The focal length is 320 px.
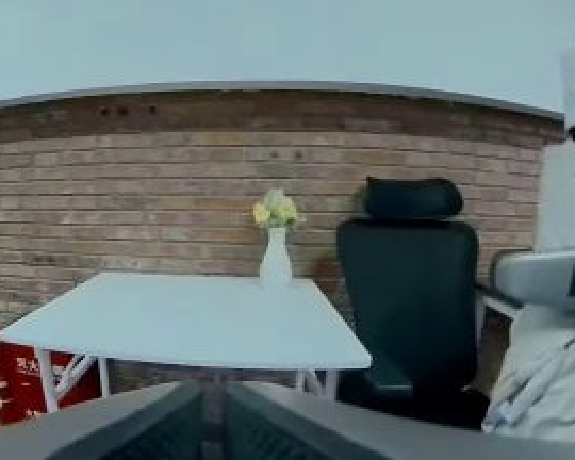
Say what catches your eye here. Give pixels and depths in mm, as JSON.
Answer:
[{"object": "white rectangular table", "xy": [177, 318], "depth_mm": 752}]

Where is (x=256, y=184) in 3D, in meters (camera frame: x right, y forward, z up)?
(-0.108, 1.157, 0.166)

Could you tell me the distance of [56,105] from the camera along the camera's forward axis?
1009 mm

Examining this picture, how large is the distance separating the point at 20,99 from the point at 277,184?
103.0 cm

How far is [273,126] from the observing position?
1141 mm

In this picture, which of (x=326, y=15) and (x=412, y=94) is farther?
(x=412, y=94)

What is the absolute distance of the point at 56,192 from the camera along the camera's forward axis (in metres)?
1.05

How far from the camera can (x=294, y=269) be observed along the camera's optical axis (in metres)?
1.21

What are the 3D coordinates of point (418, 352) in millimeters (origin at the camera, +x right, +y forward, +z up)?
(445, 1045, -401)

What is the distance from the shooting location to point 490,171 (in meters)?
1.30

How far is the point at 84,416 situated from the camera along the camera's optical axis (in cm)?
7.0

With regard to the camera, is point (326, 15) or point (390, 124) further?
point (390, 124)

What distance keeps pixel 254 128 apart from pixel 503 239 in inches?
45.34

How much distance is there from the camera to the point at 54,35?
847 millimetres

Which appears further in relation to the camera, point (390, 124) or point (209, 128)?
point (390, 124)

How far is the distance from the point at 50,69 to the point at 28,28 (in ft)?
0.71

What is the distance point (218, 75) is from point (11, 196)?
39.21 inches

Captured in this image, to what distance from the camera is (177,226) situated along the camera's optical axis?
44.66 inches
